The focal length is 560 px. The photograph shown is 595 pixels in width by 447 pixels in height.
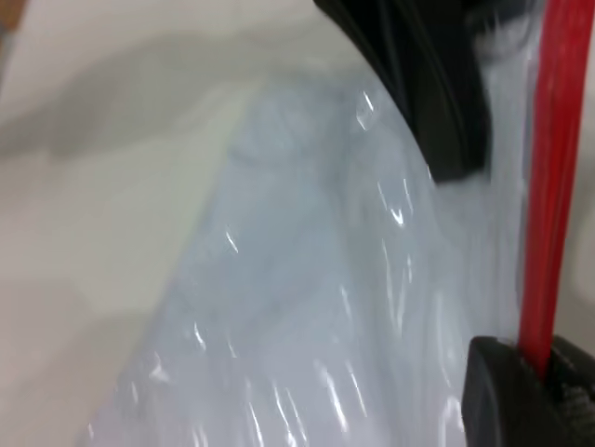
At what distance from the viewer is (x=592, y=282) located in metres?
0.220

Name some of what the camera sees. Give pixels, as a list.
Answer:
- strip (553, 168)

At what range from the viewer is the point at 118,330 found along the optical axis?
304 mm

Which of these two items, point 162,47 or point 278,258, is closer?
point 278,258

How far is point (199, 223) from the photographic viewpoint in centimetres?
32.1

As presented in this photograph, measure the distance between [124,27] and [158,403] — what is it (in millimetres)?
324

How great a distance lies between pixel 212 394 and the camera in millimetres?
263

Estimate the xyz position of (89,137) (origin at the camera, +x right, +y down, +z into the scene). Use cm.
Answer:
(-14.5, -6.5, 40.7)

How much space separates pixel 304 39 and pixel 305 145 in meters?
0.088

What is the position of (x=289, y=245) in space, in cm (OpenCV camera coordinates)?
(-0.1, 0.9, 28.7)

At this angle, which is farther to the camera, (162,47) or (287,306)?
(162,47)

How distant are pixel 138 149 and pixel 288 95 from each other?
10.9 cm

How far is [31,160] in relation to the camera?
42.0 cm

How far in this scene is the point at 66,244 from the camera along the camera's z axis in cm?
35.7

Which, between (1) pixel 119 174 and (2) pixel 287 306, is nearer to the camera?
(2) pixel 287 306

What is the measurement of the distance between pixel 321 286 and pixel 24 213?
0.769ft

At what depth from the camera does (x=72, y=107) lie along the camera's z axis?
0.436m

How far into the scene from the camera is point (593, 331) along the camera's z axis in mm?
212
